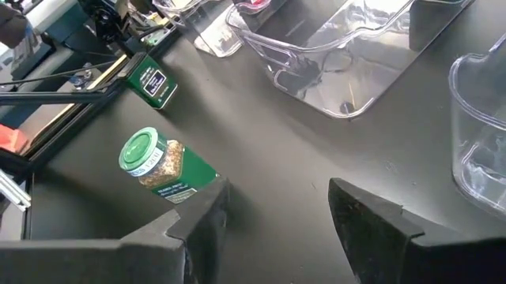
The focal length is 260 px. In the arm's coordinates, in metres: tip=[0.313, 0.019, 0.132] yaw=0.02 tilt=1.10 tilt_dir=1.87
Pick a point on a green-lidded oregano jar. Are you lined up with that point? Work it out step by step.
Green-lidded oregano jar: at (171, 170)
Where the gripper would land if it went straight down: (349, 262)
Gap right in the picture ≈ -0.129 m
Gap up in the picture ≈ 0.075 m
Picture right, in the arm's axes = (cos(yaw), sin(yaw)) = (cos(0.02), sin(0.02)) = (1.000, 0.020)
Picture up, in the arm's axes = (-sin(yaw), cos(yaw)) = (-0.020, 1.000)
Move = gap right * picture right + gap up * picture up = -0.129 * (1.000, 0.020) + 0.075 * (-0.020, 1.000) = (-0.131, 0.072) m
New position = tip + move = (0.313, 0.019) + (-0.131, 0.072) = (0.182, 0.091) m
Distance to move = sqrt((-0.131)^2 + 0.072^2) = 0.149 m
Lined up (within 0.02 m)? 0.149 >= 0.02, so no
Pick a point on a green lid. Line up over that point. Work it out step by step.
Green lid: at (139, 147)
Where the gripper would land if it went straight down: (349, 262)
Gap right in the picture ≈ -0.145 m
Gap up in the picture ≈ 0.089 m
Picture right, in the arm's axes = (cos(yaw), sin(yaw)) = (cos(0.02), sin(0.02)) = (1.000, 0.020)
Picture up, in the arm's axes = (-sin(yaw), cos(yaw)) = (-0.020, 1.000)
Move = gap right * picture right + gap up * picture up = -0.145 * (1.000, 0.020) + 0.089 * (-0.020, 1.000) = (-0.147, 0.086) m
New position = tip + move = (0.313, 0.019) + (-0.147, 0.086) = (0.166, 0.105) m
Distance to move = sqrt((-0.147)^2 + 0.086^2) = 0.170 m
Lined up to begin with (within 0.02 m)? 0.170 >= 0.02, so no
